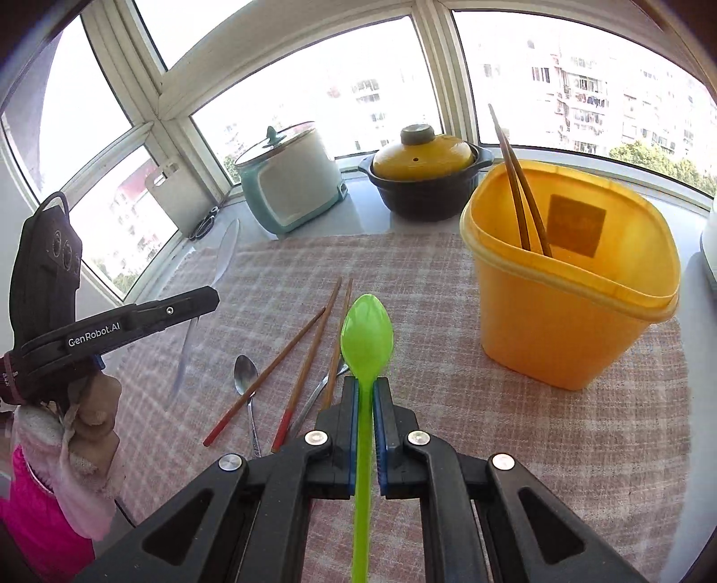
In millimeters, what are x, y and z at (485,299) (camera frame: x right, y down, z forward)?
(82, -8, 168)

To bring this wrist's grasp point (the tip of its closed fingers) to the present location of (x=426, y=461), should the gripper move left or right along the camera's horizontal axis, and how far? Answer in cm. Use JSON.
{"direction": "right", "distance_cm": 1.7}

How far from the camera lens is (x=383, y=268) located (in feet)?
1.101

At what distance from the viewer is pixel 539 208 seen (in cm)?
17.7

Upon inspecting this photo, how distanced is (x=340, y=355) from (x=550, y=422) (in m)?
0.212

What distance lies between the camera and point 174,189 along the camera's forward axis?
58.6cm

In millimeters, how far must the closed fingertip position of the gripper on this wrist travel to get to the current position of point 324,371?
153

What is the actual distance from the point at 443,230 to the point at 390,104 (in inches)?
12.16

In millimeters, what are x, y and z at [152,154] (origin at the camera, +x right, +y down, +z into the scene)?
(-600, -451, 522)

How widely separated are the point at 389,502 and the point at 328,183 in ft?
1.519

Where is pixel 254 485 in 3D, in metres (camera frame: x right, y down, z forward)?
(-0.029, 0.047, 0.060)

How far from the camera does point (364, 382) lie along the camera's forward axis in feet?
0.376

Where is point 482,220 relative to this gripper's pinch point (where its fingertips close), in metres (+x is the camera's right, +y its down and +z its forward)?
(0.075, -0.094, 0.027)

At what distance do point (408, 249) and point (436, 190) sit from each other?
3.32 inches

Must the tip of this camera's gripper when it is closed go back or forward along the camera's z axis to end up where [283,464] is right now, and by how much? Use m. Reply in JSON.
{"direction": "back", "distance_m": 0.066}

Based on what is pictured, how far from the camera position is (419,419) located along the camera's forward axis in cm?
21.8

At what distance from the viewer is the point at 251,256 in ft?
1.511

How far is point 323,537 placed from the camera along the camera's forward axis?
0.569 ft

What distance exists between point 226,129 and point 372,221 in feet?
1.770

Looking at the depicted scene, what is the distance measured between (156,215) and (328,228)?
577mm

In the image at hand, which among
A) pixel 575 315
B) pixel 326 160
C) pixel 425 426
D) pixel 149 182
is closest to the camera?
pixel 575 315

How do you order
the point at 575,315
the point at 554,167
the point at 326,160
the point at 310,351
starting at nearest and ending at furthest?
1. the point at 575,315
2. the point at 554,167
3. the point at 310,351
4. the point at 326,160

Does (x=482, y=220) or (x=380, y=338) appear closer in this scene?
(x=380, y=338)

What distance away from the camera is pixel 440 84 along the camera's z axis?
1.088 feet

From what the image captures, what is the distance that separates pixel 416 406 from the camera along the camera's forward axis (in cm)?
22.5

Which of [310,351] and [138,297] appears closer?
[310,351]
